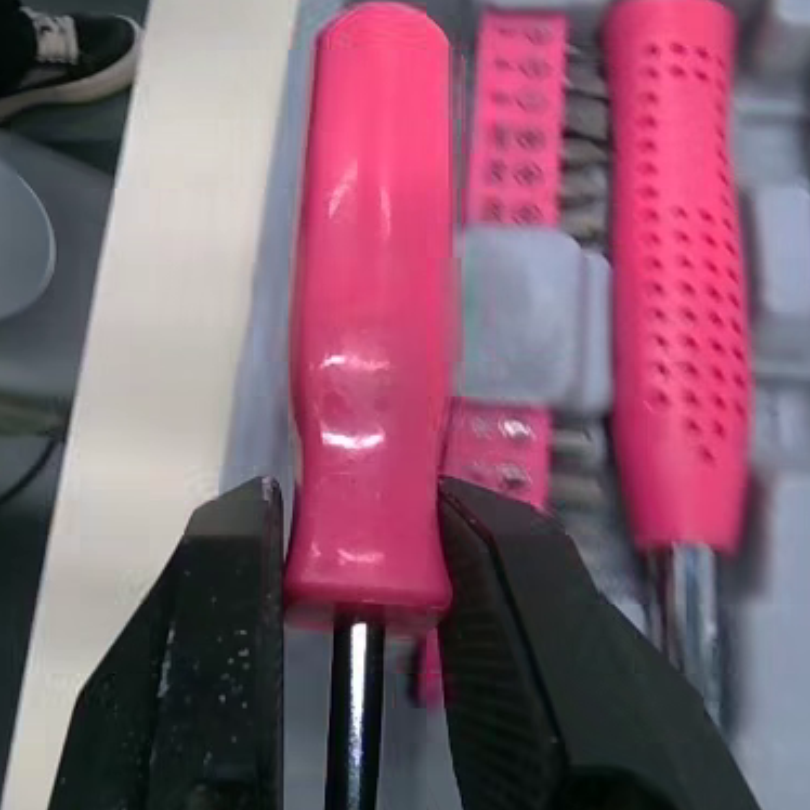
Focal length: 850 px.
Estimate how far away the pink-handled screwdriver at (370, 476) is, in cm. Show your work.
Physical span ≈ 1.5 cm
Edges: (300, 474), (436, 478)
Span in pixels = sqrt((436 - 300)^2 + (478 - 474)^2) = 136 px
Depth = focal length * physical span / span in pixels = 850 * 1.5 / 136 = 9.4 cm
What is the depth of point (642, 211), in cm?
14.0
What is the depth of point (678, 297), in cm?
13.4
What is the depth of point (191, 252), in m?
0.169
